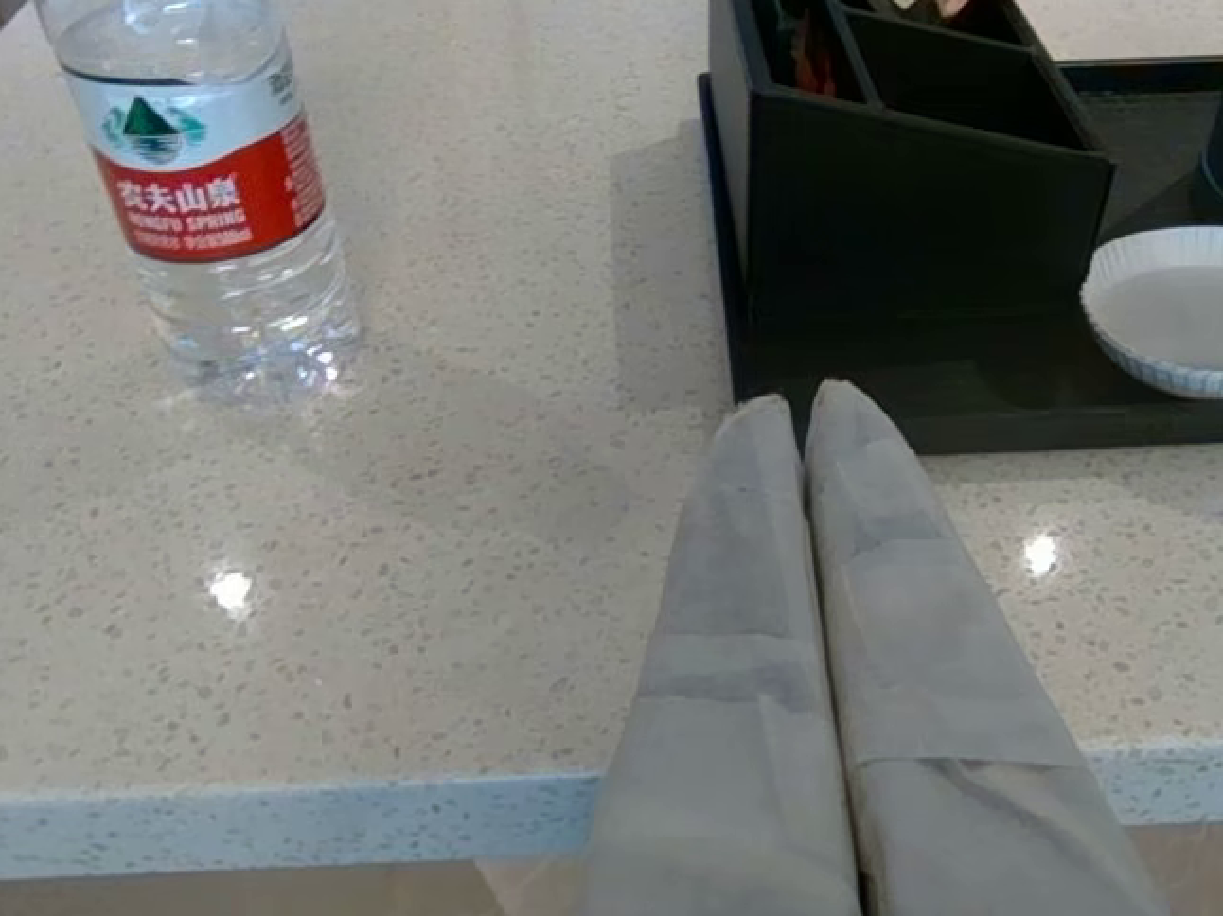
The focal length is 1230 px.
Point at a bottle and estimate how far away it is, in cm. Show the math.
Pixel: (201, 154)
Edge pixels: (80, 126), (291, 67)
Span in the image = sqrt((291 - 80)^2 + (126 - 67)^2) = 219 px
True span ≈ 5.4 cm
Distance from the camera = focal length * true span / span in the image = 1230 * 5.4 / 219 = 30.3 cm
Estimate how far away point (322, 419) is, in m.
0.41
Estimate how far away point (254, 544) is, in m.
0.37
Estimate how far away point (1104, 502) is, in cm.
36.6
